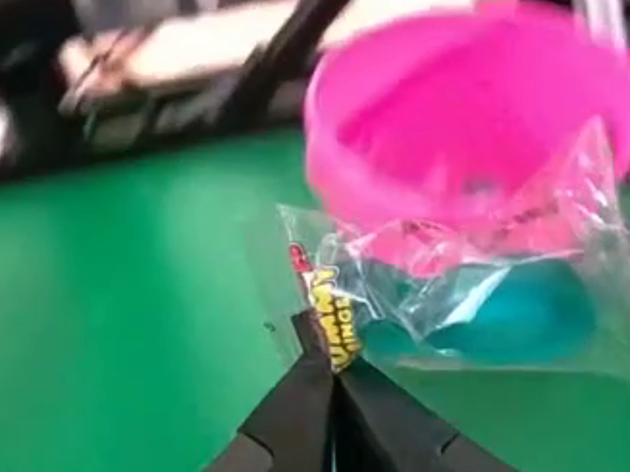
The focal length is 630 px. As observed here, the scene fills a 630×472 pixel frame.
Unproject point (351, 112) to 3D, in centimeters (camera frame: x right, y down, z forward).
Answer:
(1.9, -6.6, 34.5)

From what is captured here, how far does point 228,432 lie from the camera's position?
30.5 centimetres

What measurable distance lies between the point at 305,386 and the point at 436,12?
284 millimetres

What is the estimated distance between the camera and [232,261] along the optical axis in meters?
0.381

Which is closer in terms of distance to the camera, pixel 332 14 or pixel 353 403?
pixel 353 403

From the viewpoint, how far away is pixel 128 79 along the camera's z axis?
1.640 ft

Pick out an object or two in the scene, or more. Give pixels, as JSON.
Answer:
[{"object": "clear greenish wrapped candy", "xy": [505, 301]}]

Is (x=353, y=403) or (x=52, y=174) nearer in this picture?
(x=353, y=403)

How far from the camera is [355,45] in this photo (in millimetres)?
322

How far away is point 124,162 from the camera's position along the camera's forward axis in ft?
1.478

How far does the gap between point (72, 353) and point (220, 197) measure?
5.52 inches

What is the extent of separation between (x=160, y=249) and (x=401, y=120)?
0.167 meters

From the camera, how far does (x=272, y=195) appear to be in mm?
416

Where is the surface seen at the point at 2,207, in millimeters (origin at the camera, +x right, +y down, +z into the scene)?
(-222, -20, 431)

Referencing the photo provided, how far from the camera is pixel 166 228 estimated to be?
1.324 feet

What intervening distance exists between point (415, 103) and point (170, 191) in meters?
0.174

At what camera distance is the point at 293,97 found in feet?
1.497

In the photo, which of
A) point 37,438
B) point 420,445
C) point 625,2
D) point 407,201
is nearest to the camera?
point 420,445
